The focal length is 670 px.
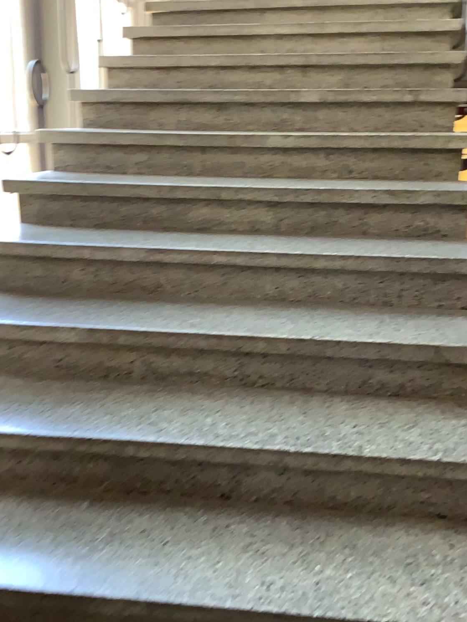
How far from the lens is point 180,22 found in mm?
3369

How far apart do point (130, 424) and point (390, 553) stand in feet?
2.08

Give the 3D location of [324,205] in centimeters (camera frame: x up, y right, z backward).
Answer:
(35, 30, -218)

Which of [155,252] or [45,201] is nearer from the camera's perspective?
[155,252]

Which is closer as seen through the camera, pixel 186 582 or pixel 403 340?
pixel 186 582

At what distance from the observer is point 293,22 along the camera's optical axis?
127 inches

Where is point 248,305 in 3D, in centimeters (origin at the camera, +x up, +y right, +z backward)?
(2, 5, -198)

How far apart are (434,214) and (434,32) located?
4.02 feet

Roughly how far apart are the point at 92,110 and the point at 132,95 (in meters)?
0.19

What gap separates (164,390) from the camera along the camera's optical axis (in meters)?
1.73

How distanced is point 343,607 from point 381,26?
8.72 ft

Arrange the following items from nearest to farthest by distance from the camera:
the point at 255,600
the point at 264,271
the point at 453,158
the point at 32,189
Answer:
the point at 255,600 → the point at 264,271 → the point at 32,189 → the point at 453,158

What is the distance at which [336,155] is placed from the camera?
8.14ft

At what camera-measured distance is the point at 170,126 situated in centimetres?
262

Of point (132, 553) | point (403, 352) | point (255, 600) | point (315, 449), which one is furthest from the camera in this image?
point (403, 352)

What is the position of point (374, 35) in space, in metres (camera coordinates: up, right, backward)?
(1.24, 0.64, -3.01)

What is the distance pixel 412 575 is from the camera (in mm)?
1280

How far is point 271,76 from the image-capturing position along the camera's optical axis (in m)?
2.88

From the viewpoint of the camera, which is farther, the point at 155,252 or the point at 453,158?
the point at 453,158

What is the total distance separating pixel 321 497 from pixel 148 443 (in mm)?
400

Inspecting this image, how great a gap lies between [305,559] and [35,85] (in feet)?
6.81

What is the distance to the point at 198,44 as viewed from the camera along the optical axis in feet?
10.4

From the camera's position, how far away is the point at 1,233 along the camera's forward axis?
223cm
